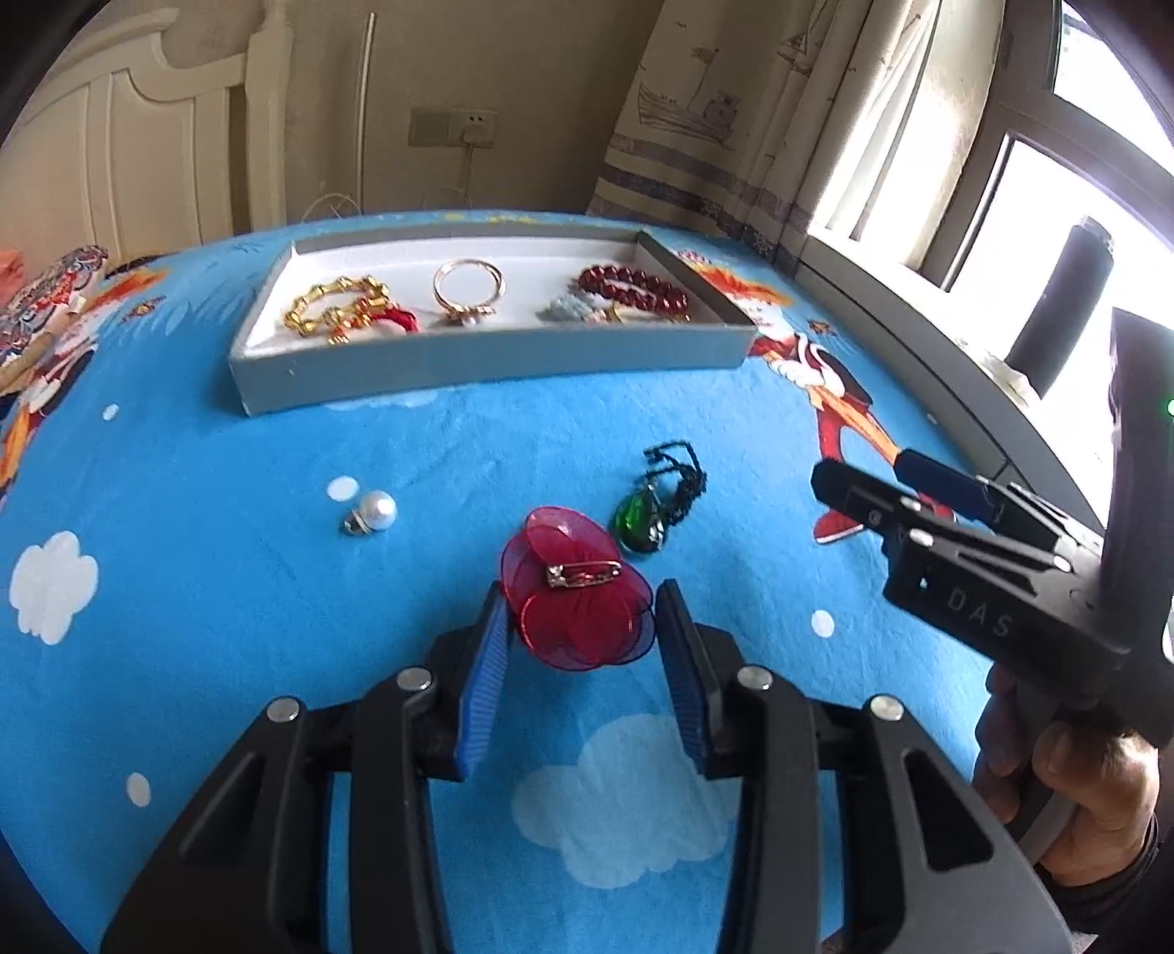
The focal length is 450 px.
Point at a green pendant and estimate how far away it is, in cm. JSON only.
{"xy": [637, 525], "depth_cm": 17.3}
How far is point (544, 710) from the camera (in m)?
0.12
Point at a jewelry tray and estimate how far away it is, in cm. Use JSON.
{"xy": [279, 369], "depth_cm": 16.1}
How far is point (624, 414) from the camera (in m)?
0.22
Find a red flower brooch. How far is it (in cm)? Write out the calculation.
Pixel: (580, 607)
Endpoints: (521, 532), (625, 663)
Span in the image = √((625 - 521)² + (663 - 532)²) = 167 px
True span ≈ 4.5 cm
Distance = focal length · true span / span in the image = 450 · 4.5 / 167 = 12.1 cm
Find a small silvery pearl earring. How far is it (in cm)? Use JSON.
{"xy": [376, 511], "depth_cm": 14.7}
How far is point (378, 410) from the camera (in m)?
0.19
